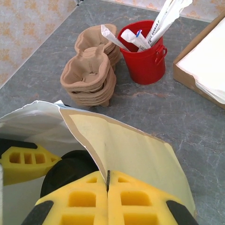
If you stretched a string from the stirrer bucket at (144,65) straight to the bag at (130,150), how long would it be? Estimated: 0.299 m.
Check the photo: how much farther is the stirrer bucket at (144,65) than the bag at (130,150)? That's about 0.264 m.
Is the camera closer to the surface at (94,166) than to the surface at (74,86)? yes
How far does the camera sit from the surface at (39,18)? 0.713 m from the camera.
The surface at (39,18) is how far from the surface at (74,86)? roughly 0.514 m
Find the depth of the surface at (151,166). Estimated at 0.149 m.
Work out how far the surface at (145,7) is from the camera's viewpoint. It's roughly 0.595 m from the lens.
